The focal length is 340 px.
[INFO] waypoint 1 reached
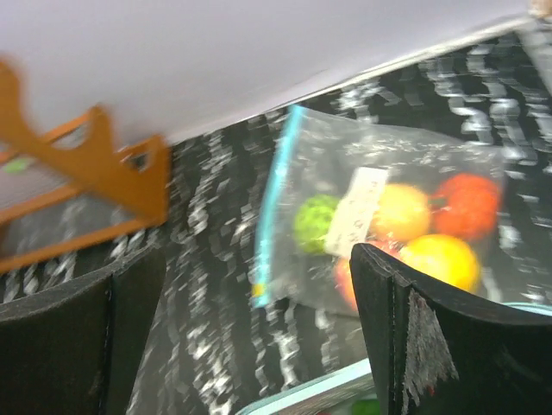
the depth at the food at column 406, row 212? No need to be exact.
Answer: 36 centimeters
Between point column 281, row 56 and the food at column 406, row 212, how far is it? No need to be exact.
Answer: 33 centimeters
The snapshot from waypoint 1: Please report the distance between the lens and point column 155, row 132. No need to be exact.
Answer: 66 centimeters
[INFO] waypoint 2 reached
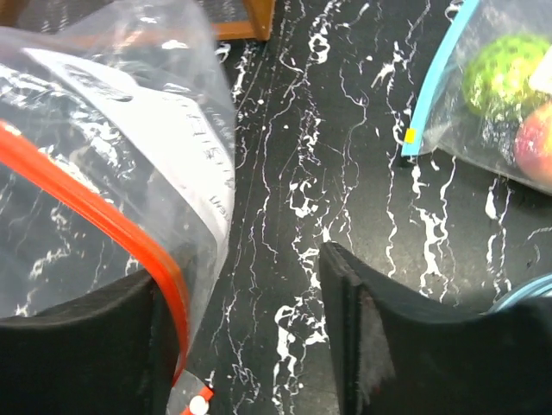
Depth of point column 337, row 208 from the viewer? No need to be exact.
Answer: 36 centimeters
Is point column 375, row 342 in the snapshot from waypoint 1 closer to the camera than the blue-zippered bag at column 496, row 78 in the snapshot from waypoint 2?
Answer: yes
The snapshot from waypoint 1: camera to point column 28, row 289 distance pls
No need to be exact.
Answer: 66 centimeters
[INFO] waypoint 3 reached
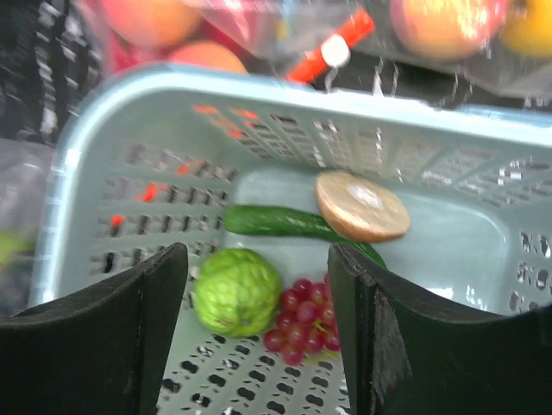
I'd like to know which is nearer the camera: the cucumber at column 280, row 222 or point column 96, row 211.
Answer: point column 96, row 211
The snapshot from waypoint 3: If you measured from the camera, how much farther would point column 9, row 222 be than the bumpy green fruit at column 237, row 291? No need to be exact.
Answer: 16 centimeters
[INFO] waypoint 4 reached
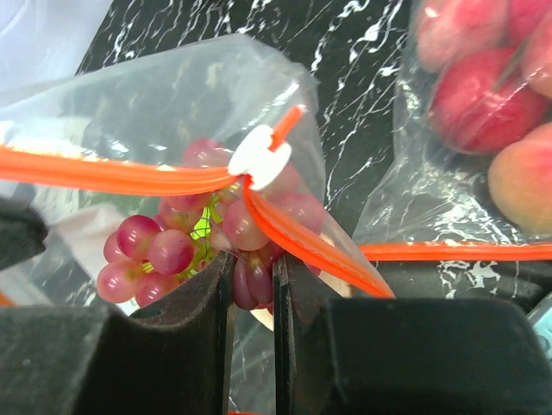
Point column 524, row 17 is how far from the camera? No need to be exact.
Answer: 21 centimeters
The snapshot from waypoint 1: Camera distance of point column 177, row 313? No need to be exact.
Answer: 52 centimeters
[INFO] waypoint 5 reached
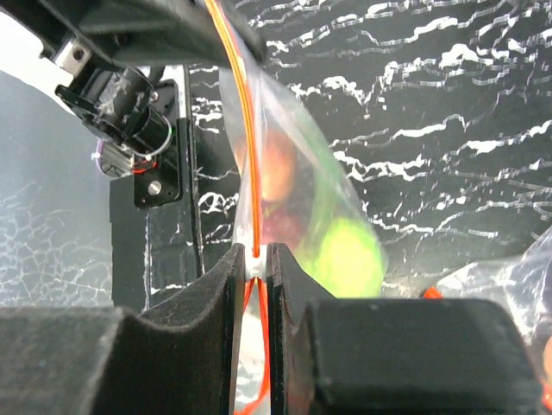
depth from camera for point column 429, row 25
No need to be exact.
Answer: 43 centimeters
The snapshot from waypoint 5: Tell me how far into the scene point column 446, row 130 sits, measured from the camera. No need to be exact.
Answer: 39 centimeters
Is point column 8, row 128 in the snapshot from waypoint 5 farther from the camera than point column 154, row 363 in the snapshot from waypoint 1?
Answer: yes
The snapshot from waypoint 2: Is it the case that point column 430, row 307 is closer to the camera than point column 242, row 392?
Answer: yes
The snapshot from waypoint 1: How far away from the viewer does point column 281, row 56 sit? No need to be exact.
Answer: 54 centimeters
